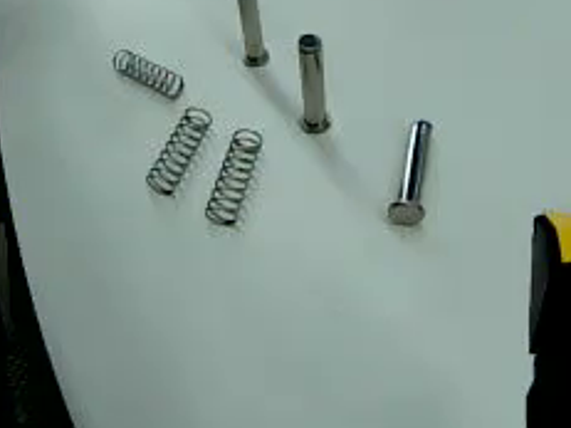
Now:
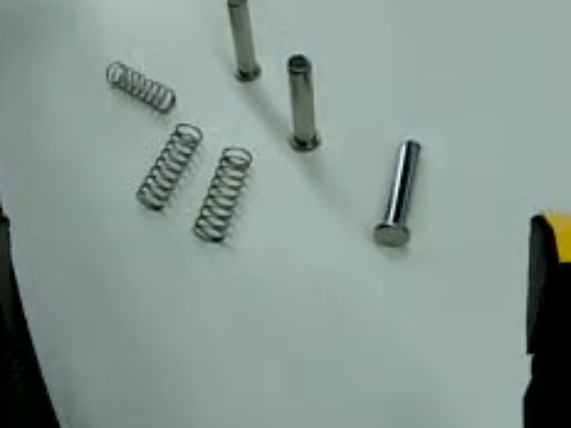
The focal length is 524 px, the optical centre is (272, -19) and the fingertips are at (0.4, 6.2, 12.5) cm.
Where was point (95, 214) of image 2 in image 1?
[103, 200]
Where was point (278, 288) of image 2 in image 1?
[290, 271]
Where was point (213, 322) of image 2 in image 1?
[225, 308]
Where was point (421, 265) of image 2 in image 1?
[431, 248]
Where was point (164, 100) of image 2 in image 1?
[172, 86]
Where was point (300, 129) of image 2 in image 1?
[310, 111]
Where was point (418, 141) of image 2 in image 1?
[429, 121]
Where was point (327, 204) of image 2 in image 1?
[338, 185]
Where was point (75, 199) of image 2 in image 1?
[83, 186]
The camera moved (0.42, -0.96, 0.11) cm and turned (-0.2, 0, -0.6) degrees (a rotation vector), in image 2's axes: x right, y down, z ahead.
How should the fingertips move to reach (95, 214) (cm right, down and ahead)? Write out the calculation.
Same point in image 1: (103, 200)
Lens distortion: too large to triangulate
Depth by eye ≈ 24.2 cm
Right of the camera ≈ -9.2 cm
Down from the camera ≈ 12.1 cm
Offset = (right, down, depth) - fingertips = (-9.2, 12.1, 24.2) - (0.4, 6.2, 12.5) = (-9.6, 5.9, 11.7) cm
Would the fingertips close on that exact spot? no
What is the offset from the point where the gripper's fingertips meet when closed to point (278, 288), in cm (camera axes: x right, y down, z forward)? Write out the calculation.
Same point in image 1: (290, 271)
Lens distortion: too large to triangulate
Depth by eye ≈ 20.4 cm
Right of the camera ≈ 0.2 cm
Down from the camera ≈ 13.6 cm
Offset = (right, down, depth) - fingertips = (0.2, 13.6, 20.4) - (0.4, 6.2, 12.5) = (-0.2, 7.4, 7.9) cm
Would the fingertips close on that exact spot? no
